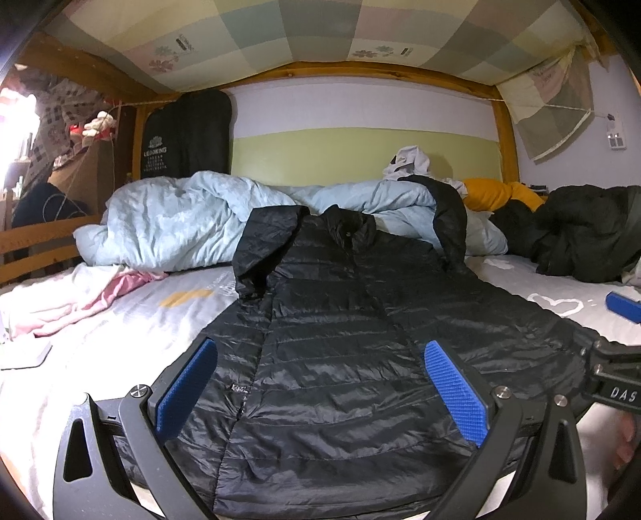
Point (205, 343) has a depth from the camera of 3.8 in.
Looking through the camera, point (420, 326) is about 12.1 in away.
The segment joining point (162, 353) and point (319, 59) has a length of 48.1 in.
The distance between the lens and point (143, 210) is 24.9 in.
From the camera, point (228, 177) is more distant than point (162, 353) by 19.1 in.
